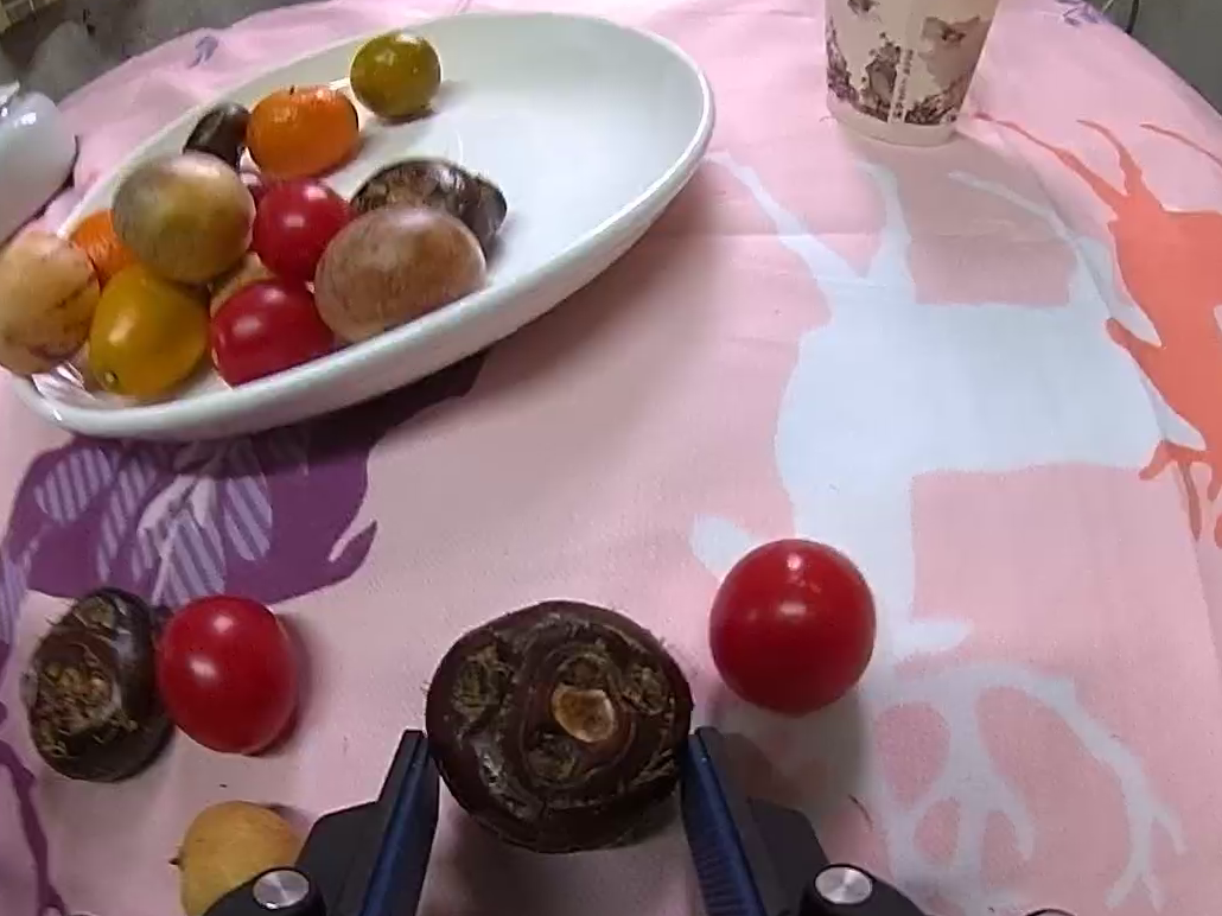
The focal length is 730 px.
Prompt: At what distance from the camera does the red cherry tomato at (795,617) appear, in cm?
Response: The camera is 11.4cm from the red cherry tomato at (795,617).

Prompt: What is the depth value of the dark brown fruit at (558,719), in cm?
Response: Roughly 10.8cm.

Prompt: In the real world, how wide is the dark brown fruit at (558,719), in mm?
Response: Something like 41mm.

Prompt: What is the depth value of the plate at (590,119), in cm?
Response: 23.2cm, roughly.

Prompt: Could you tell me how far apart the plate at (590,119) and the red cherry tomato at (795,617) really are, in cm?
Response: Around 21.0cm, point to point.

